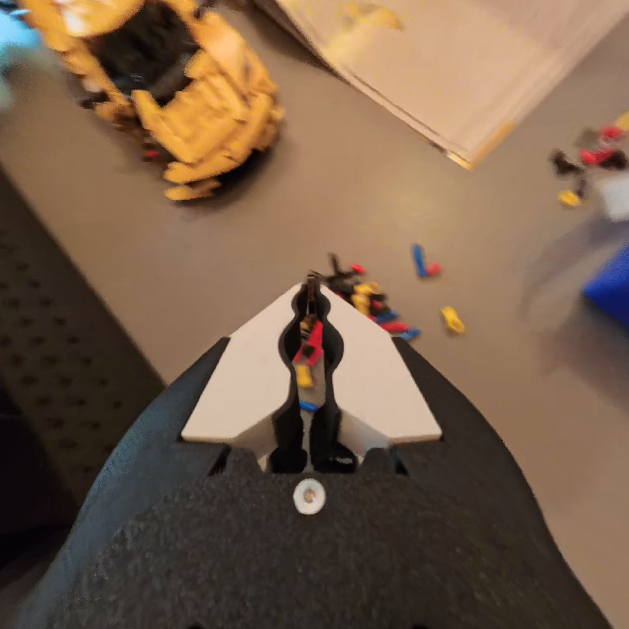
closer one? the surface at 284,466 / the surface at 199,200

The surface at 284,466

How much distance separates the camera from the surface at 87,345 in cm?

Approximately 21.0 cm

For this image, determine the depth of the surface at 339,96. In cm, please.

Approximately 22.7 cm

distance from camera to the surface at 382,28 in cm?

Approximately 22.4 cm

Depth ordering question: the surface at 156,385 in front of the surface at 26,33 relative to the camera?

Yes

